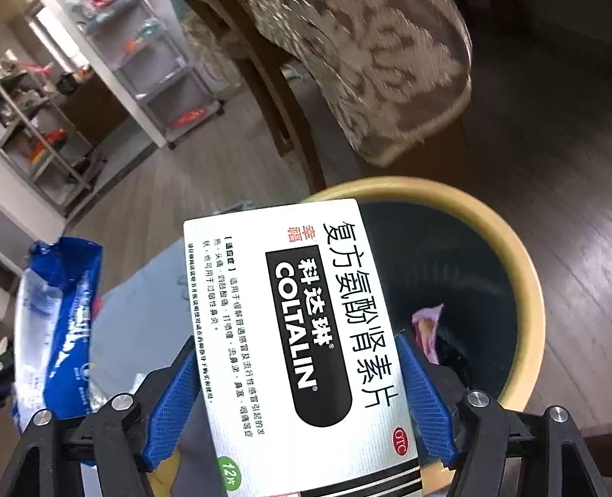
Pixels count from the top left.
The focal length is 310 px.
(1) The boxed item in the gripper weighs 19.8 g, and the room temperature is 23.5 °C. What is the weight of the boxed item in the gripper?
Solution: The boxed item weighs 19.8 g.
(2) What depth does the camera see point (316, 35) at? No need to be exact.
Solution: 177 millimeters.
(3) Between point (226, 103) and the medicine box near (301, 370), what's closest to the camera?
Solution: The medicine box near (301, 370).
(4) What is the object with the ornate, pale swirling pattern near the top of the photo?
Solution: A fabric chair cover
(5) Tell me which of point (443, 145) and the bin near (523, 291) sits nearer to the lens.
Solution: The bin near (523, 291).
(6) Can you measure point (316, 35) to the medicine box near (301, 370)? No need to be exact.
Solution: 207 millimeters.
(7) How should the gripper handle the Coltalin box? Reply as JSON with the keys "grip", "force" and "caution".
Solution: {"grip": "hold it by its two opposite sides", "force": "gentle", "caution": "avoid crushing the thin carton"}
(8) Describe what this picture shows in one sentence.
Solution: A black gripper with blue pads holds a white Coltalin medicine box over a round bin with a yellow rim, with a patterned chair cover and metal shelves in the background.
